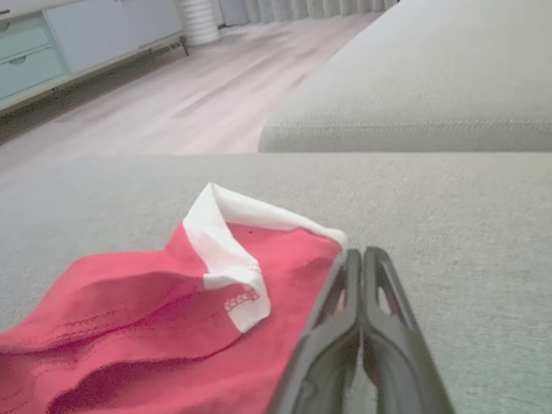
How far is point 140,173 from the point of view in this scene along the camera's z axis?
0.48 meters

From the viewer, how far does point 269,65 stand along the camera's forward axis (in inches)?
99.07

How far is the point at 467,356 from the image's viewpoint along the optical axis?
17.4 centimetres

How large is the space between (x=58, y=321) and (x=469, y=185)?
0.869 feet

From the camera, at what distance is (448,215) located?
0.27 m

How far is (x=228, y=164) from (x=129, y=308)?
0.30m

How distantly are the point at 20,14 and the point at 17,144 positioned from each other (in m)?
0.62

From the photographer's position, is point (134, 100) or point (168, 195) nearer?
point (168, 195)

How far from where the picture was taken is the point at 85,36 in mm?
2532

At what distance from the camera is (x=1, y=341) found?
0.16 metres

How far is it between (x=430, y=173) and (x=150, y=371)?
0.26 metres

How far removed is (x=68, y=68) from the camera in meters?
2.46

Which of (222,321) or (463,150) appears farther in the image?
(463,150)

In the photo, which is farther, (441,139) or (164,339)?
(441,139)

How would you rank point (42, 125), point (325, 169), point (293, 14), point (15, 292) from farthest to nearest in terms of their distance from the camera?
point (293, 14)
point (42, 125)
point (325, 169)
point (15, 292)

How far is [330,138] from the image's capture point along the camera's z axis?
59.3 centimetres

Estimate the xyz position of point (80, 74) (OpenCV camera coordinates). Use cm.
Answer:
(-103.5, -70.8, 252.0)

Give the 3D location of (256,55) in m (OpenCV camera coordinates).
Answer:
(-0.116, -0.980, 2.842)

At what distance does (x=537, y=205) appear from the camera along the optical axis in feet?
0.83

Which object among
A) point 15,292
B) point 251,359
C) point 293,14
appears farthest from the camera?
point 293,14

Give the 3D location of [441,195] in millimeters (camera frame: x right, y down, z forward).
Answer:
(120, -9, 295)

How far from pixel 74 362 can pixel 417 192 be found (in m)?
0.24

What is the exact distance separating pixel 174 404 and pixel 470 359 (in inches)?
4.81
